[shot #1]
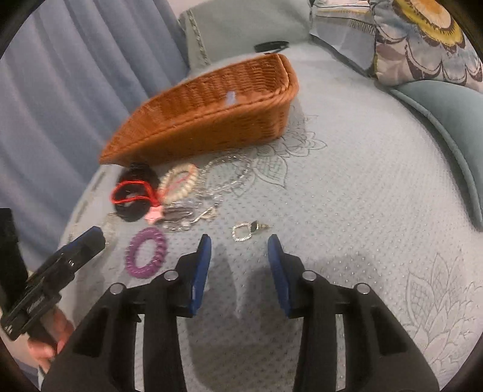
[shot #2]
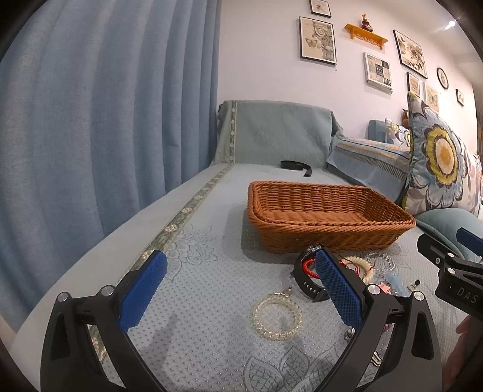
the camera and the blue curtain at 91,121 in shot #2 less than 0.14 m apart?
nope

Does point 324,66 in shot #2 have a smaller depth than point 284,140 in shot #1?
nope

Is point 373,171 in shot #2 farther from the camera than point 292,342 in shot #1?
yep

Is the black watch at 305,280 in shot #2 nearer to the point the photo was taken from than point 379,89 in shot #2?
yep

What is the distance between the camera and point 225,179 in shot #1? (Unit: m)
0.186

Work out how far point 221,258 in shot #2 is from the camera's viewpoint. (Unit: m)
0.250

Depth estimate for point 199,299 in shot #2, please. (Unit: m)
0.177

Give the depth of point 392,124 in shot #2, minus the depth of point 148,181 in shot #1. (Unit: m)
0.745

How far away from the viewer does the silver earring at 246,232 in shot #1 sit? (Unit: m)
0.143

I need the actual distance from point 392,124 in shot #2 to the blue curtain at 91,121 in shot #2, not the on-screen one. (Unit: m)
1.648

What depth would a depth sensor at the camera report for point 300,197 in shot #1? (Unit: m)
0.147

